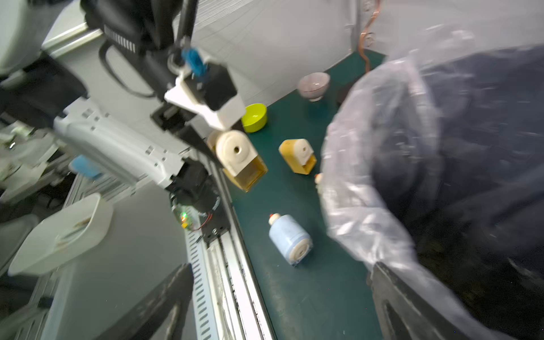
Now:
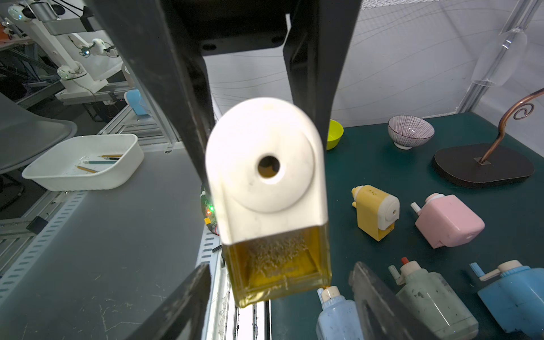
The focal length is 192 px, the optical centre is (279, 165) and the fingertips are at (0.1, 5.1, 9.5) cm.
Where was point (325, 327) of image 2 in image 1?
[273, 235]
